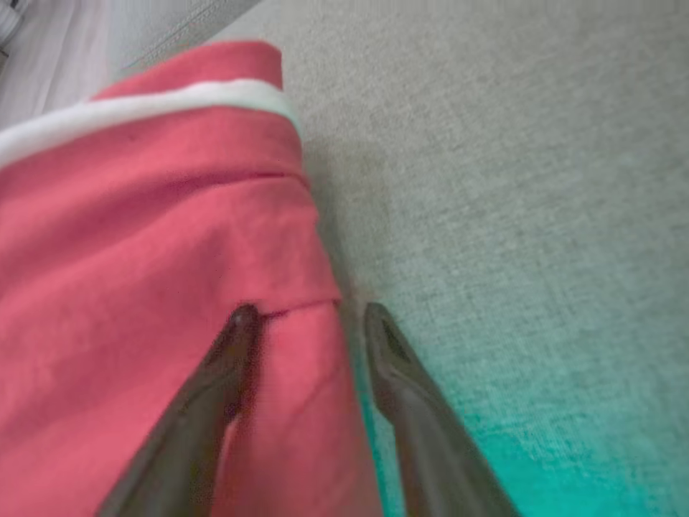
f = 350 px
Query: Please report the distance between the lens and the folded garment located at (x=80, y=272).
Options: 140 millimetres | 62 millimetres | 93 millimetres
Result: 93 millimetres
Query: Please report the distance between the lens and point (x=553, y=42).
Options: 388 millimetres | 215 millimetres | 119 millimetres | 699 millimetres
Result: 119 millimetres
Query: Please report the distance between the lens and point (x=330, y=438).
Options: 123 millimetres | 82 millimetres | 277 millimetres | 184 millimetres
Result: 82 millimetres
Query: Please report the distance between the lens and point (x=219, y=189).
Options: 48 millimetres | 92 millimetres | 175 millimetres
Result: 92 millimetres
